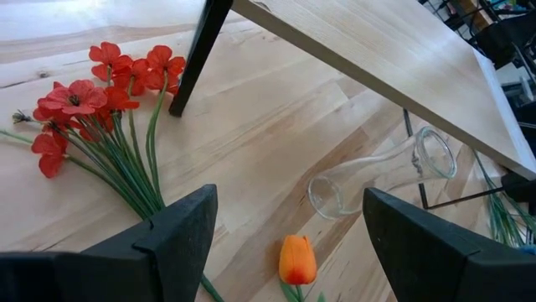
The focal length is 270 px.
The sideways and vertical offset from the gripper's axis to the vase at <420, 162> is 122 mm right and 34 mm down.
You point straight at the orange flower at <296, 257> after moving 14 mm right and 121 mm down.
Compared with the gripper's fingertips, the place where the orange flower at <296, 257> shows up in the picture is lower.
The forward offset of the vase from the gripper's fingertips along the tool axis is 126 mm.
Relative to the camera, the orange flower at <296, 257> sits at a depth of 251 mm.
